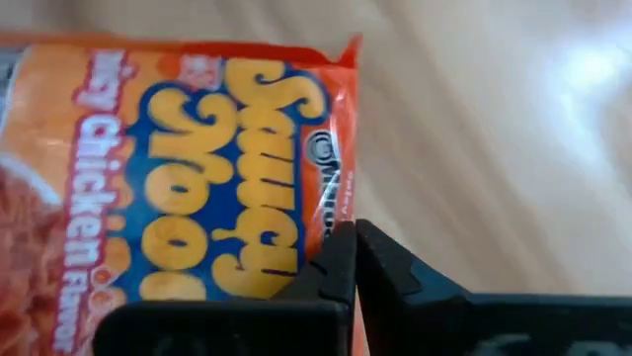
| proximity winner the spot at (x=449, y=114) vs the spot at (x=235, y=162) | spot at (x=235, y=162) |
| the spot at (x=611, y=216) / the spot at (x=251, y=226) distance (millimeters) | 158 |
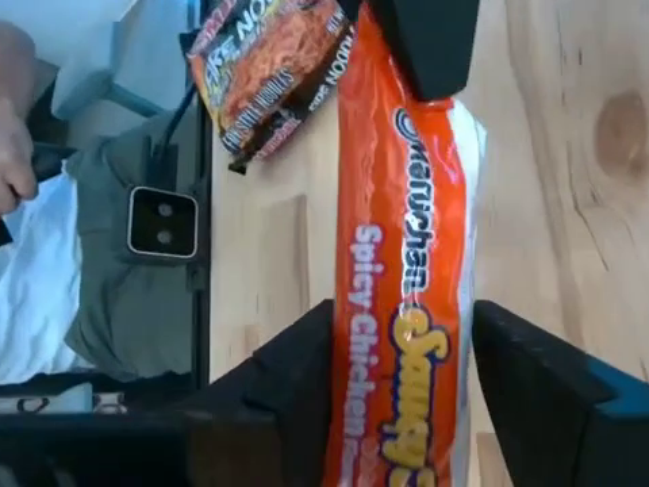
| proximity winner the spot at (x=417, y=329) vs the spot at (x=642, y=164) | spot at (x=417, y=329) |
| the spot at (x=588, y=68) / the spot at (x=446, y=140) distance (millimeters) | 105 |
